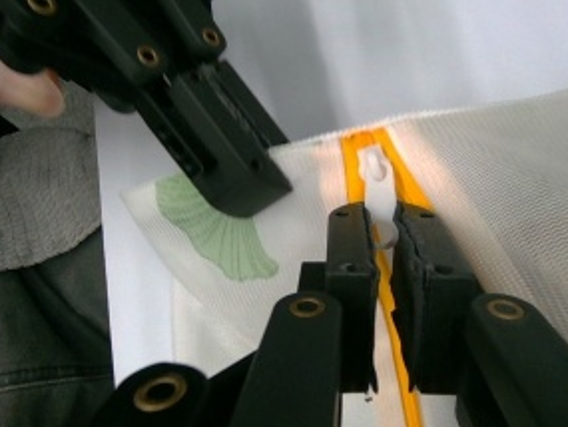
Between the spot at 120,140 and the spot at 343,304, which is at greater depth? It's the spot at 120,140.
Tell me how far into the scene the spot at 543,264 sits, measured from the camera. The spot at 543,264 sits about 0.120 meters away.
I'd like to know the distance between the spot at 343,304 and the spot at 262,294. roughly 0.080 meters
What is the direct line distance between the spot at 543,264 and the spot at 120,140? Around 0.174 meters, point to point.
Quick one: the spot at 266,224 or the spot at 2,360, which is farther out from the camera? It's the spot at 2,360.
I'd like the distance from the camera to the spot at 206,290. The camera is 0.166 meters from the spot at 206,290.
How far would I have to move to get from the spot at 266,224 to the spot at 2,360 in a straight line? Somewhere around 0.221 meters.
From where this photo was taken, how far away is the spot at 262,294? Approximately 0.154 meters.
